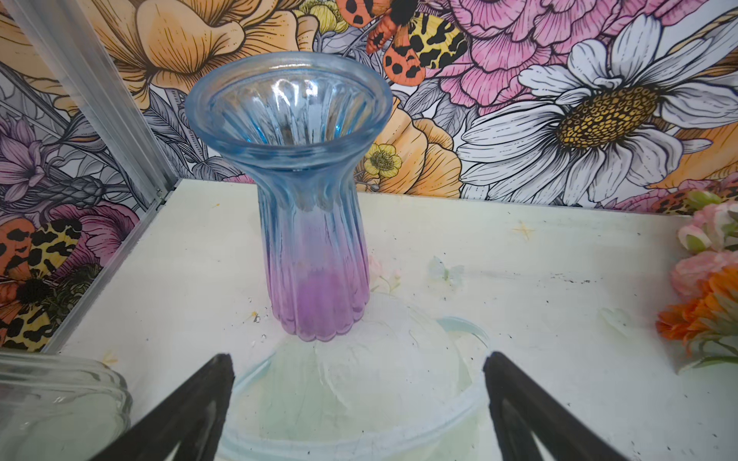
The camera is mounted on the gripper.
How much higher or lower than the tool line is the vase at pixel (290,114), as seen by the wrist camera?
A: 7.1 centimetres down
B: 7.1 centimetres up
B

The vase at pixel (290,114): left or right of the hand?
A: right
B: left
B

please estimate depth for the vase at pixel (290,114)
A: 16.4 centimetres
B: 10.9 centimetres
A

